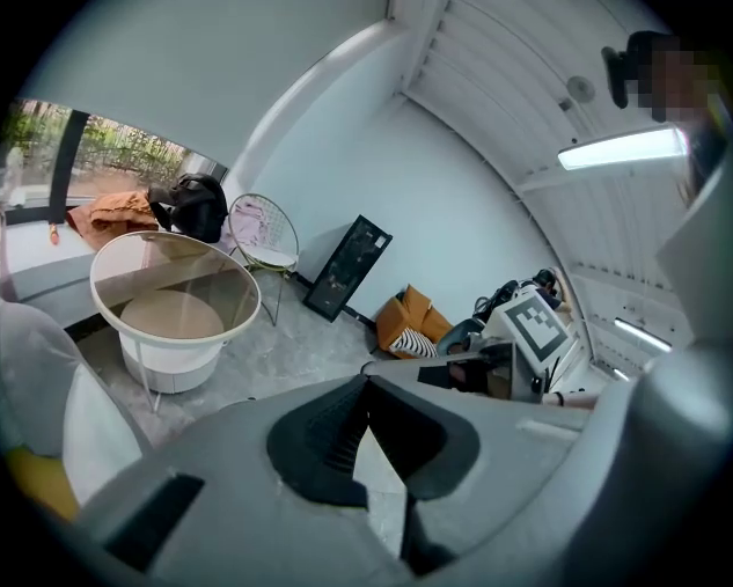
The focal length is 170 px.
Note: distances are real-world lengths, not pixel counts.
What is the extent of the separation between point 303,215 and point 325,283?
0.883 meters

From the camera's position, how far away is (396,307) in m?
1.935

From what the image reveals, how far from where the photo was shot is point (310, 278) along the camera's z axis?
6.903 ft

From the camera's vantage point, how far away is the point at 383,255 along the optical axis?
205.2 centimetres

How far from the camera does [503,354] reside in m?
0.116

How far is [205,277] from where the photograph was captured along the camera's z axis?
0.688 metres

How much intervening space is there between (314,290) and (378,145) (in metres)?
1.820

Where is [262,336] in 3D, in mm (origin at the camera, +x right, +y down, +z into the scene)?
(-686, 285, 1042)

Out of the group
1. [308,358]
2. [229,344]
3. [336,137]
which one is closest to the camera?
[229,344]

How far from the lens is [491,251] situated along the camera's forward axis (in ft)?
6.861

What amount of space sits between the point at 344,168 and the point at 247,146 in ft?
3.937

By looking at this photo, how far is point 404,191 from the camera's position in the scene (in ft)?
6.064

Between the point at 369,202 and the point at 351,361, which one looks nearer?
the point at 351,361

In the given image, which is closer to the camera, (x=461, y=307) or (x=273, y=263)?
(x=273, y=263)

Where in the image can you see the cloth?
(118, 215)

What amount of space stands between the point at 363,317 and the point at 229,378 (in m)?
1.713

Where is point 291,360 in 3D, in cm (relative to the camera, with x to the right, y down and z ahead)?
(-48.4, 43.5, 104.2)

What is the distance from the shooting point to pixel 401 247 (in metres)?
2.034
